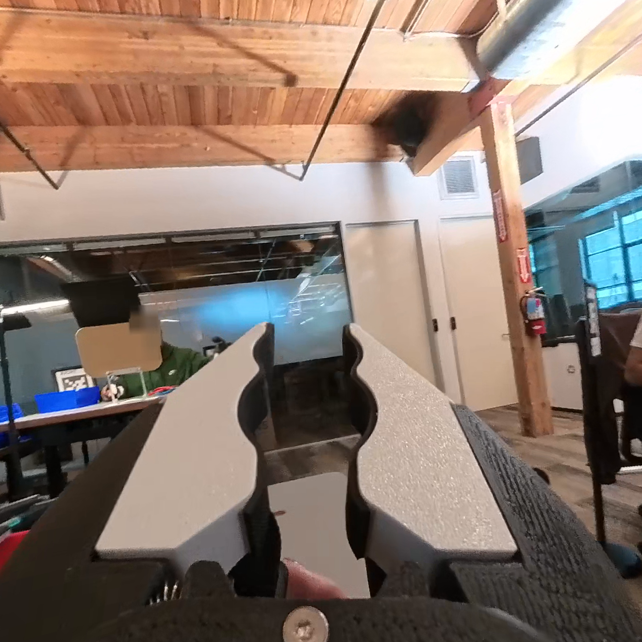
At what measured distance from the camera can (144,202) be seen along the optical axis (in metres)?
4.003

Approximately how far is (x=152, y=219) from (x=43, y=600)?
4412mm

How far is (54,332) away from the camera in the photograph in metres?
3.719

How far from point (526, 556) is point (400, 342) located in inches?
182.94

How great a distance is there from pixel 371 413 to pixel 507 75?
10.952ft

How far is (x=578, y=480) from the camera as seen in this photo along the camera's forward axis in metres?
2.339

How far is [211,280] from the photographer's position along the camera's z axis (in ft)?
13.683

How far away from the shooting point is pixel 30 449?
165.9 cm

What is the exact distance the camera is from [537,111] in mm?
4772

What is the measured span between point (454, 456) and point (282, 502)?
708 mm

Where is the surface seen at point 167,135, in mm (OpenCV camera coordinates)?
(-1532, -1801, 4047)

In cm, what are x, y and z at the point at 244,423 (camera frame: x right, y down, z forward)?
(-1.9, 2.5, 9.1)

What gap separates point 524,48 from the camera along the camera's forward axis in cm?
256.0

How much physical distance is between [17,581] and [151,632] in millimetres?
26

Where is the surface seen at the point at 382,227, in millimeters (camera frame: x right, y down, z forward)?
(698, -1039, 4717)

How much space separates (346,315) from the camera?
450.6 centimetres

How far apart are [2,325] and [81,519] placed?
2010 mm

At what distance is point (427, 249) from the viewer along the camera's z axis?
4.789 m
